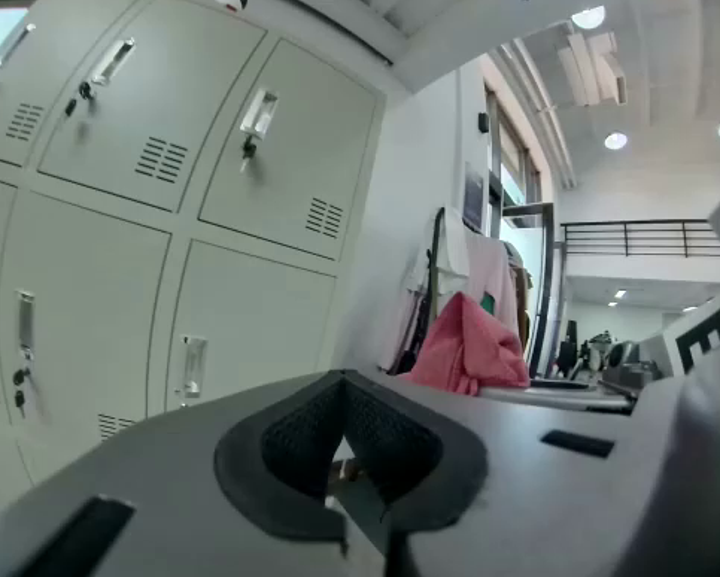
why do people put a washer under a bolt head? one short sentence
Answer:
A washer spreads the clamping load and protects the surface underneath.
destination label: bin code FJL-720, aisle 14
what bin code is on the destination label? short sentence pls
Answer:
The bin code is FJL-720.
Judging by depth only, is the point at (403, 108) nearer to the viewer than the point at (304, 184)? Return a boolean.
Answer:
False
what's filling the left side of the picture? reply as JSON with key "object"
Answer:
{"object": "lockers"}
How do the point at (181, 352) and the point at (349, 97) compare, which is closer to the camera?
Answer:
The closer one is the point at (181, 352).
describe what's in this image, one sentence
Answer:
A tilted wide-angle view past a grey gripper shows pale lockers with keys in their locks, clothes hanging by a white wall, and a bright high-ceilinged room with a railing in the back.
The cloth at (468, 346) from the point at (263, 254), distance? Give it in millimeters.
Answer:
Roughly 330 mm.
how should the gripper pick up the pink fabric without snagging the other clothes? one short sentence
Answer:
Pinch a loose fold of it and pull away slowly so the neighbouring garments stay put.
At what distance from the camera does the cloth at (468, 346) appear? Give it in millimeters.
Answer:
About 151 mm from the camera.
